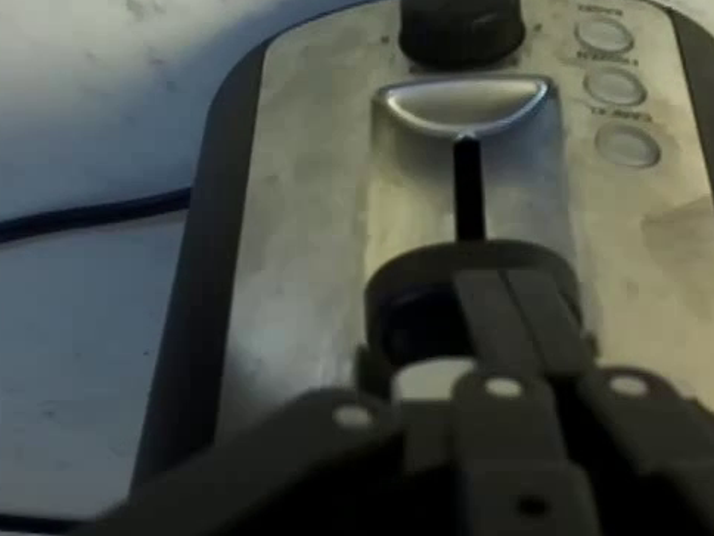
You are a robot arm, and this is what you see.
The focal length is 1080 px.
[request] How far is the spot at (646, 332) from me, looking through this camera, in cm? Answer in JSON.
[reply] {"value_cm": 18.3}
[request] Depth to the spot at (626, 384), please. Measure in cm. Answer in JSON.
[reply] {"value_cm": 13.5}
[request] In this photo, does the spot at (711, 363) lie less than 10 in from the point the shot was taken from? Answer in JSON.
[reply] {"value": true}
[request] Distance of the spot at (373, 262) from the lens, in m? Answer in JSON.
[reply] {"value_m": 0.221}
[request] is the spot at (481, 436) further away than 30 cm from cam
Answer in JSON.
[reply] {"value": false}
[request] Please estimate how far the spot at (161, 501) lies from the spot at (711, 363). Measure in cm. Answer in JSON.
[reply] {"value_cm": 10.6}
